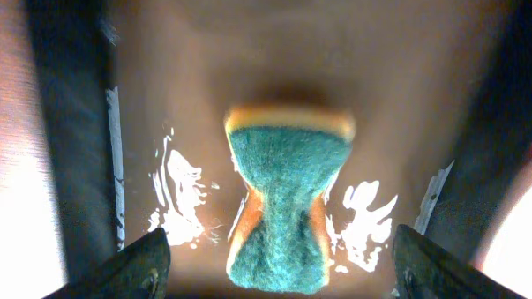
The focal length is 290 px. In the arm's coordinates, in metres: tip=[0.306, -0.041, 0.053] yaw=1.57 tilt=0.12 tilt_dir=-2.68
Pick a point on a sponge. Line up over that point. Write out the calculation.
Sponge: pixel (288, 140)
Going straight down, the gripper lands at: (284, 192)
Gap right in the image ≈ 0.001 m
Gap up in the image ≈ 0.025 m
Image right, in the arm's axes = (cos(yaw), sin(yaw)) = (cos(1.57), sin(1.57)) = (0.001, 1.000)
Image up, in the arm's axes = (-sin(yaw), cos(yaw)) = (-1.000, 0.001)
Move = gap right · image right + gap up · image up = 0.001 · (0.001, 1.000) + 0.025 · (-1.000, 0.001) = (-0.025, 0.001) m
Target = tip + move = (0.306, -0.041) + (-0.025, 0.001) = (0.281, -0.040) m
Length of the move = √((-0.025)² + 0.001²) = 0.025 m
Already lined up (within 0.02 m)? 0.025 ≥ 0.02, so no
